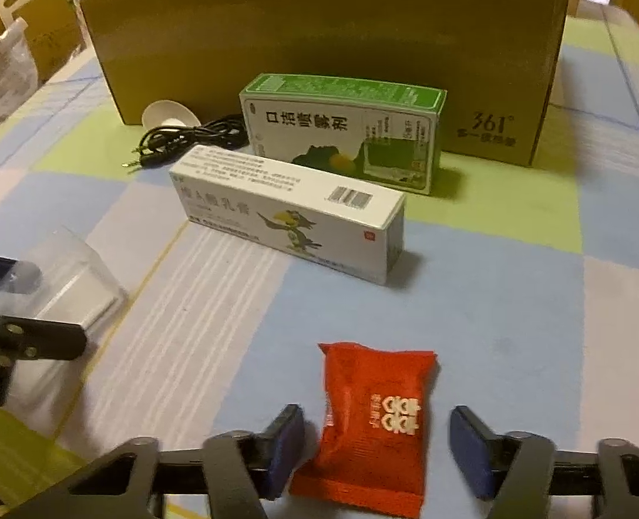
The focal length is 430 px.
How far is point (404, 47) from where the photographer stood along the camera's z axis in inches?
8.88

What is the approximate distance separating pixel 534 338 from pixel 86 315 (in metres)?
0.222

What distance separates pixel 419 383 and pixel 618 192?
20.8cm

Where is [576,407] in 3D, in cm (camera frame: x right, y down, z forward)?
(10.6, 6.0, 15.2)

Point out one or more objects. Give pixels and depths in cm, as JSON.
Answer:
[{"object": "box", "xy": [330, 22], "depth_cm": 22.9}, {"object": "red packet", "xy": [371, 427], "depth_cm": 12.6}]

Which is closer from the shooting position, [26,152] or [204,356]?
[204,356]

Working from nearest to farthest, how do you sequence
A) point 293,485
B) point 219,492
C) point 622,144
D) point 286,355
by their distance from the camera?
point 219,492 → point 293,485 → point 286,355 → point 622,144

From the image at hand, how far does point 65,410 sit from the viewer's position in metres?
0.180

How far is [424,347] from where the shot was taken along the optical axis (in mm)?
181

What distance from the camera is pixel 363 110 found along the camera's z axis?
0.726ft

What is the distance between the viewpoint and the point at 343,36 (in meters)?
0.233

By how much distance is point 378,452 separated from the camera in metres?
0.123

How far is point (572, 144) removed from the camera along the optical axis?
273 millimetres

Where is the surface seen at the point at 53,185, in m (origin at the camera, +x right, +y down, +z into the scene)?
(-0.222, -0.066, 0.312)

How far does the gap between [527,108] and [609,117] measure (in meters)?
0.145

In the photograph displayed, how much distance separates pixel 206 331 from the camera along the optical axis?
200 millimetres

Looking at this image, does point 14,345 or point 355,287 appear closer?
point 14,345

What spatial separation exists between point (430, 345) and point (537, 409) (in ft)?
0.177
